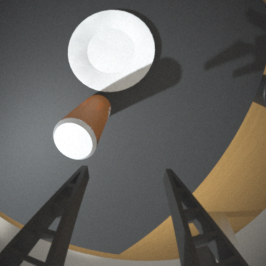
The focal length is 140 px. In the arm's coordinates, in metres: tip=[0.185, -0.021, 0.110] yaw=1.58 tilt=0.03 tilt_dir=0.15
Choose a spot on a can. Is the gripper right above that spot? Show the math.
Can: at (82, 128)
Going straight down, the gripper lands at: (128, 110)
Offset right in the picture ~ -0.046 m
Offset up in the picture ~ 0.020 m, after correcting for the viewing angle (in raw pixels, the point is below the landing spot)
Picture right, in the arm's axes = (cos(yaw), sin(yaw)) = (cos(1.58), sin(1.58)) = (-0.009, 1.000)
Picture up, in the arm's axes = (-sin(yaw), cos(yaw)) = (-1.000, -0.009)
Move = offset right * picture right + offset up * picture up = -0.046 * (-0.009, 1.000) + 0.020 * (-1.000, -0.009) = (-0.020, -0.046) m
Goal = tip + move = (0.185, -0.021) + (-0.020, -0.046) = (0.165, -0.067) m
Distance to move = sqrt((-0.020)**2 + (-0.046)**2) = 0.050 m
Lined up (within 0.02 m)? 0.050 >= 0.02, so no
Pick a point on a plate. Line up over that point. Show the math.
Plate: at (111, 50)
Going straight down, the gripper lands at: (128, 110)
Offset right in the picture ~ -0.034 m
Offset up in the picture ~ 0.111 m
Picture right, in the arm's axes = (cos(yaw), sin(yaw)) = (cos(1.58), sin(1.58)) = (-0.009, 1.000)
Picture up, in the arm's axes = (-sin(yaw), cos(yaw)) = (-1.000, -0.009)
Move = offset right * picture right + offset up * picture up = -0.034 * (-0.009, 1.000) + 0.111 * (-1.000, -0.009) = (-0.111, -0.035) m
Goal = tip + move = (0.185, -0.021) + (-0.111, -0.035) = (0.074, -0.056) m
Distance to move = sqrt((-0.111)**2 + (-0.035)**2) = 0.116 m
Lined up before moving (within 0.02 m)? 0.116 >= 0.02, so no
